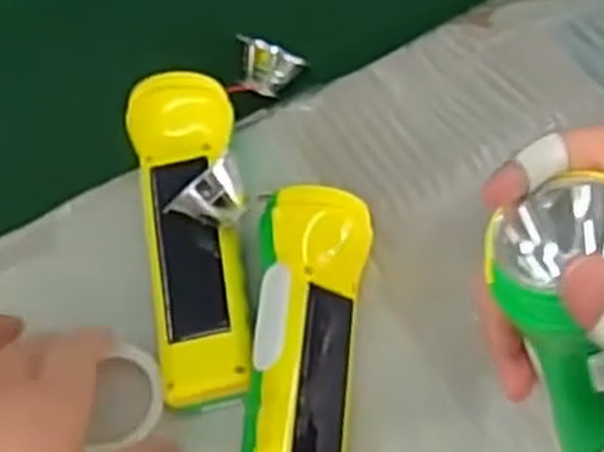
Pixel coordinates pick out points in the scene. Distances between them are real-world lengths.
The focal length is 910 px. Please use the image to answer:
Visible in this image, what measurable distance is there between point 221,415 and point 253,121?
0.167 m

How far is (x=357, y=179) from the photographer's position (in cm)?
46.9

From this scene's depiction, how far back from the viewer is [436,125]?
0.475 meters

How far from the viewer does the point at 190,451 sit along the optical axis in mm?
418

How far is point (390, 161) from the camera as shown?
47.0cm

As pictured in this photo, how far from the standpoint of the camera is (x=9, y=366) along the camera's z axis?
1.243 ft

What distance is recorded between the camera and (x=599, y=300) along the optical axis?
0.757ft

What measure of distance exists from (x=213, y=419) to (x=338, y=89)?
0.194 metres

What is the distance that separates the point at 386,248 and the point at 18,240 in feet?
0.633

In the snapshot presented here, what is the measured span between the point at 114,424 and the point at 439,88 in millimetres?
235

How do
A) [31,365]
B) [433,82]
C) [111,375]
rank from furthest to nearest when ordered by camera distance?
[433,82]
[111,375]
[31,365]

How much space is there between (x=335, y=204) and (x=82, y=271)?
0.474 feet

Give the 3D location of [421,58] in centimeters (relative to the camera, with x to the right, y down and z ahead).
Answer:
(6.6, -9.2, 50.0)

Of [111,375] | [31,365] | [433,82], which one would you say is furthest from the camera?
[433,82]

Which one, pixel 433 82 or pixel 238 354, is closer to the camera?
pixel 238 354

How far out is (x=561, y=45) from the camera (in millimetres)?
491

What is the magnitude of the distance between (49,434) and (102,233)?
170 mm

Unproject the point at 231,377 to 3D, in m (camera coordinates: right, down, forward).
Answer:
(-0.030, 0.066, 0.406)

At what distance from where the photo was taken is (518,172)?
0.267m

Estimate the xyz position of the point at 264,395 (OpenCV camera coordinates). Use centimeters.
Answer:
(-1.5, 7.1, 38.7)

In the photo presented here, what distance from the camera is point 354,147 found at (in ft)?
1.573

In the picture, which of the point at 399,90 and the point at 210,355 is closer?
the point at 210,355
